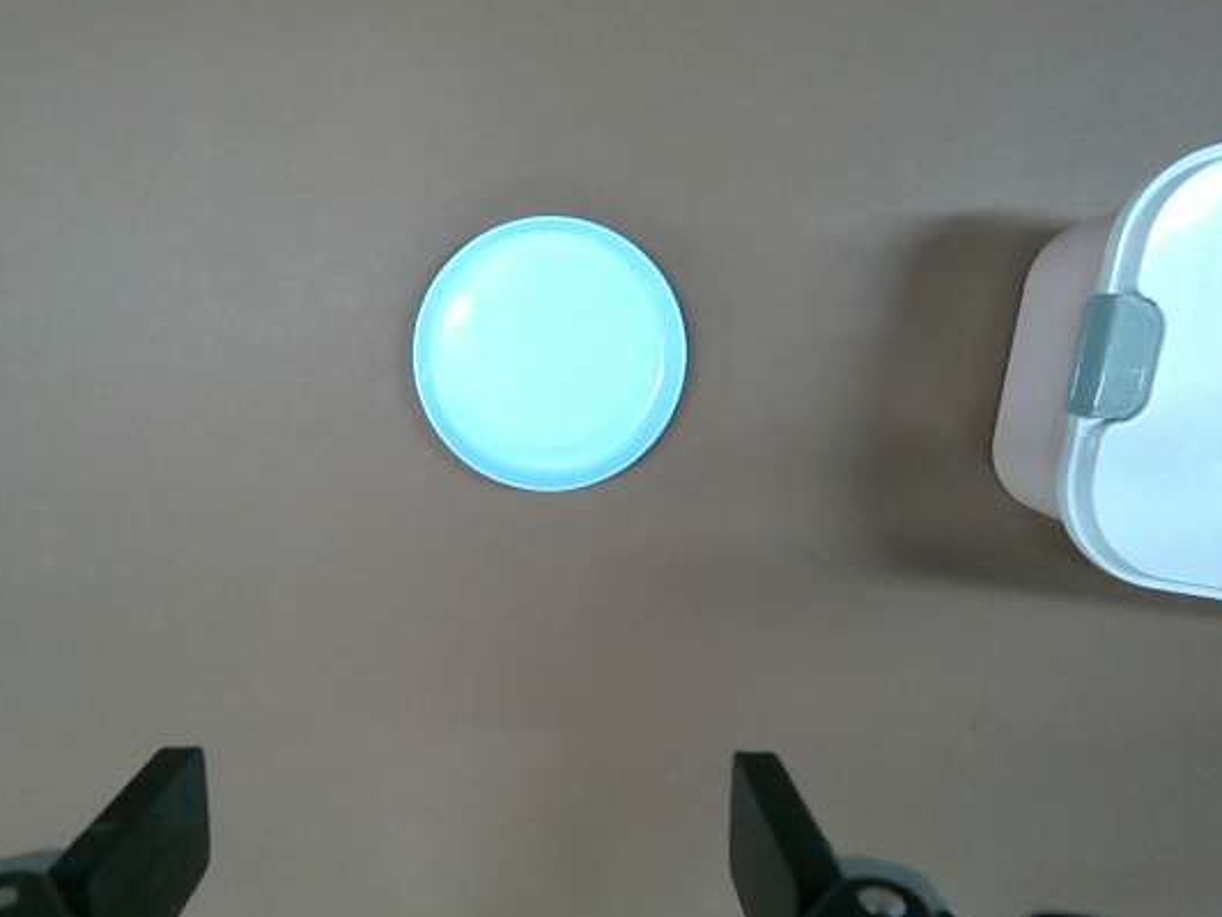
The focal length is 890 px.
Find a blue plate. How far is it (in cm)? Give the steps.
Pixel: (550, 329)
Endpoints: (454, 257), (646, 449)
Apparent size = √((646 - 454)² + (449 - 257)²) = 272 px
Physical size ≈ 18.4 cm
Distance = focal length × physical size / apparent size = 890 × 18.4 / 272 = 60.2 cm
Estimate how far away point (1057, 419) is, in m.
0.51
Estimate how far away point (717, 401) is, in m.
0.62
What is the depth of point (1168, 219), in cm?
45.4
